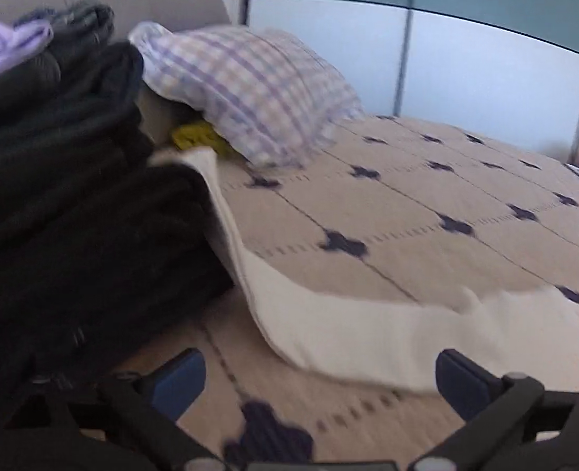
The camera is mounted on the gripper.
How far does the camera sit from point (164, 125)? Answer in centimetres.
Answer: 74.2 centimetres
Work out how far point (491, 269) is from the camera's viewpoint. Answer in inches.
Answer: 17.8 inches
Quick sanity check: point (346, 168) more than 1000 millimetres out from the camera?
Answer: No
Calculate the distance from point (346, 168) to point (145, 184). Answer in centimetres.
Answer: 55.7 centimetres
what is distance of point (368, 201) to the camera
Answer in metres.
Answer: 0.612 metres
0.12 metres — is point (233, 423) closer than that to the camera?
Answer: No
